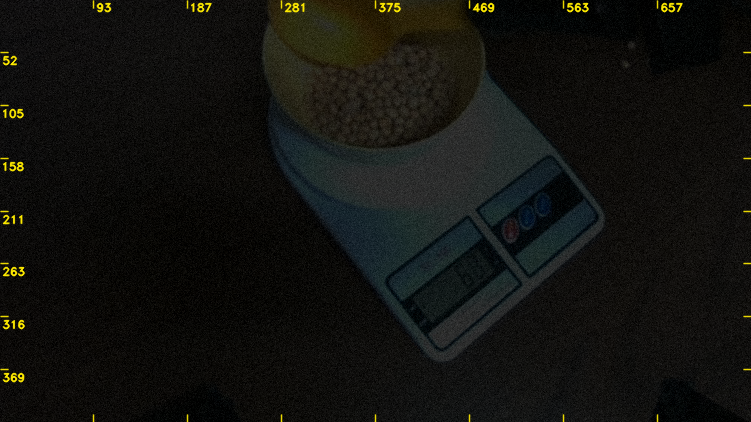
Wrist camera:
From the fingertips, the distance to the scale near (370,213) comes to 21.2 centimeters.
